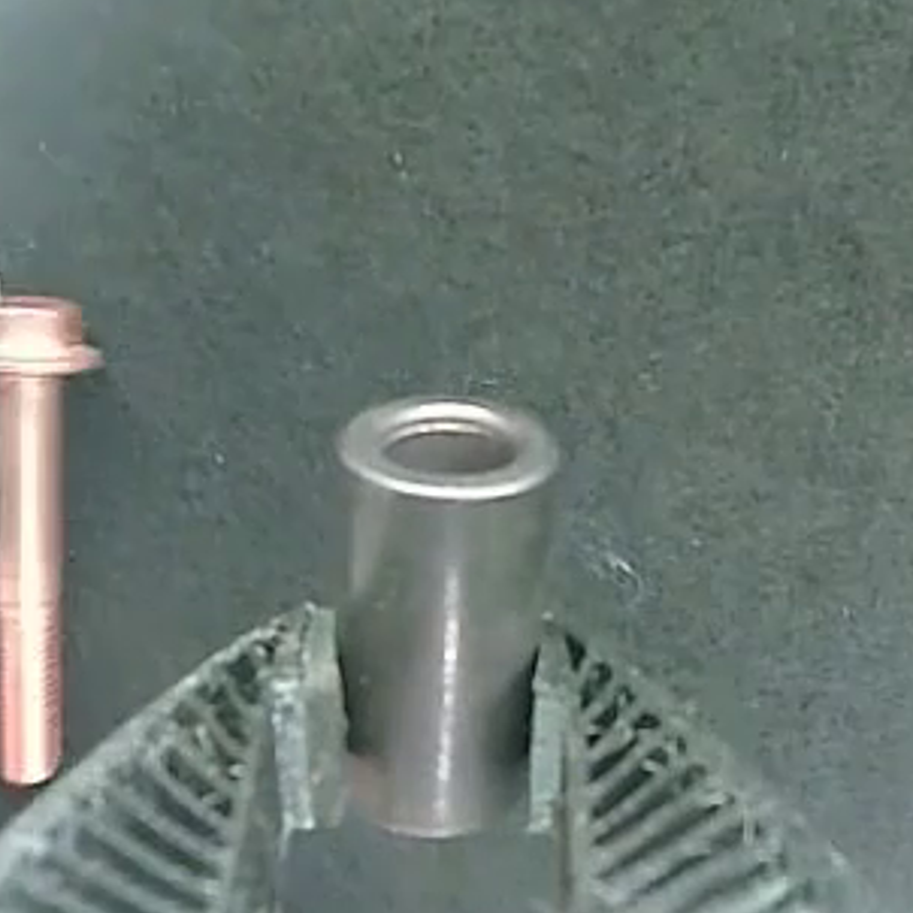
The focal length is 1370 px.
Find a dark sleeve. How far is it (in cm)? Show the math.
Pixel: (445, 603)
Opposite edges: (343, 616), (539, 616)
Size in the image = 539 − 343 = 196 px
Real size ≈ 1.8 cm
Distance = focal length × real size ÷ size in the image = 1370 × 1.8 ÷ 196 = 12.6 cm
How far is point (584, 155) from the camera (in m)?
0.218
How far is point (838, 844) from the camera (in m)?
0.231
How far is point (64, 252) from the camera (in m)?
0.220
